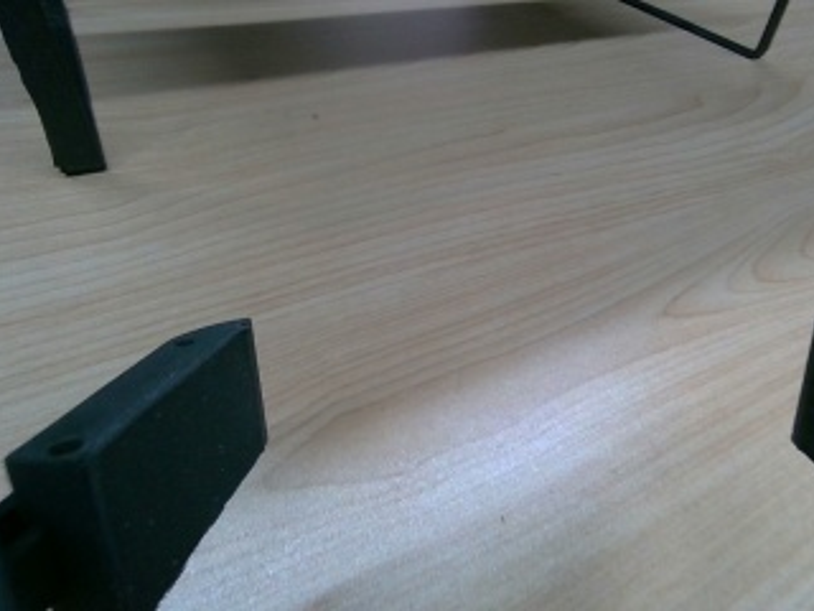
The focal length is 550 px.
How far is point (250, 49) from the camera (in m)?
0.44
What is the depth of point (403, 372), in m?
0.21
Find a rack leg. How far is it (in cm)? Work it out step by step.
Pixel: (64, 87)
Edges: (28, 93), (82, 71)
Size in pixels = sqrt((82 - 28)^2 + (93 - 71)^2) = 58 px
Actual size: about 2.6 cm
Distance = focal length * actual size / size in pixels = 550 * 2.6 / 58 = 24.7 cm
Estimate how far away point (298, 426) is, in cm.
19.2
